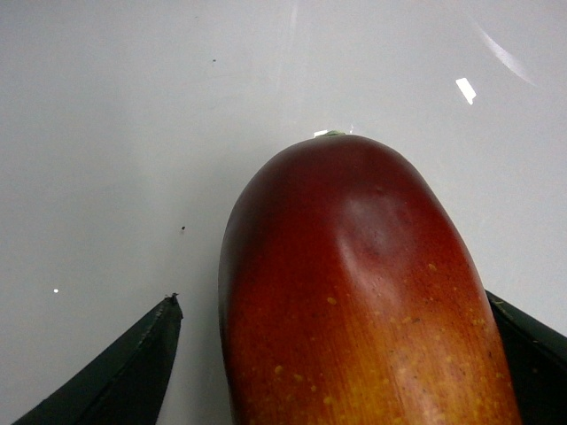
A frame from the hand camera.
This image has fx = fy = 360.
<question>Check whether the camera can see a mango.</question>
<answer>Yes.</answer>
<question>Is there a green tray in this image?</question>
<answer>No.</answer>
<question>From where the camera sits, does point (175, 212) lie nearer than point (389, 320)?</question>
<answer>No.</answer>
